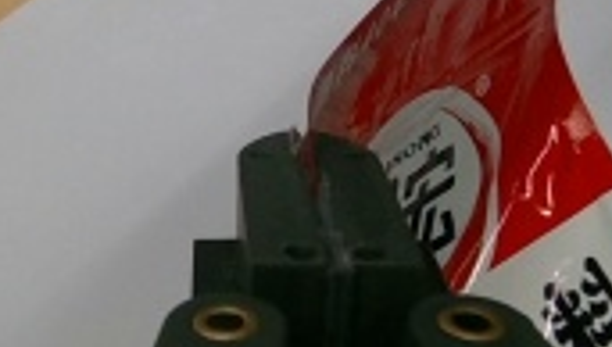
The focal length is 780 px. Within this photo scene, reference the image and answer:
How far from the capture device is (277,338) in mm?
72

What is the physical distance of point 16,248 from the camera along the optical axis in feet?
1.058

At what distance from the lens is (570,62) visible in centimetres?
35.0

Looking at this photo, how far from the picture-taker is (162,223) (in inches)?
12.66

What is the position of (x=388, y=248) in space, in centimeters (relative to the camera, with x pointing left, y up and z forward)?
(-0.8, -0.8, 8.5)

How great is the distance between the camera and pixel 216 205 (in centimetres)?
32.5

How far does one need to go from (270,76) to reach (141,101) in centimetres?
6.3

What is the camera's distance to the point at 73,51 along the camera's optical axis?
0.395 meters

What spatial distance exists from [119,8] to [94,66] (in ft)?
0.143

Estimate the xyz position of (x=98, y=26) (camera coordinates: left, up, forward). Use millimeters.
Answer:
(112, 79, 404)

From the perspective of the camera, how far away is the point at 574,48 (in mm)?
355

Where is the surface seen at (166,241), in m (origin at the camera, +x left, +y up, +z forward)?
(0.058, -0.028, 0.316)

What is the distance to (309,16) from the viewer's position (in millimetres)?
388

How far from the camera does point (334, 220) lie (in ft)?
0.297

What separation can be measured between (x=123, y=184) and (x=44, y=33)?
4.84 inches

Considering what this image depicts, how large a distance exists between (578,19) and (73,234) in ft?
0.805
